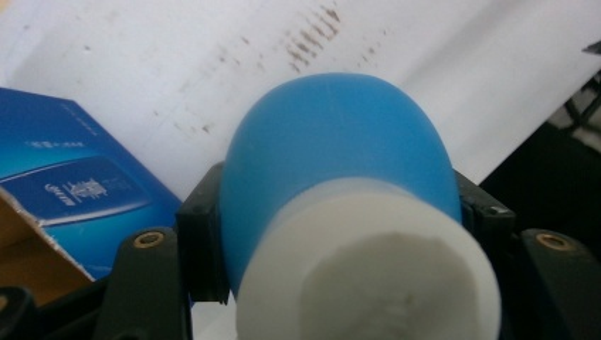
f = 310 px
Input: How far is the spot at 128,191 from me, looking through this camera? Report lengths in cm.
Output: The depth is 28.0 centimetres.
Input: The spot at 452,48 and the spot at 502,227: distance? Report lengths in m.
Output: 0.299 metres
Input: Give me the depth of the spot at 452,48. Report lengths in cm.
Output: Somewhere near 31.6 centimetres.
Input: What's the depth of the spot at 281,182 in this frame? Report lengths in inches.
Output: Estimated at 2.8 inches.
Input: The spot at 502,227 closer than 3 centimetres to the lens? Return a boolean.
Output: False
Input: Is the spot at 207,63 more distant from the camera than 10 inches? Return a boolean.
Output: True
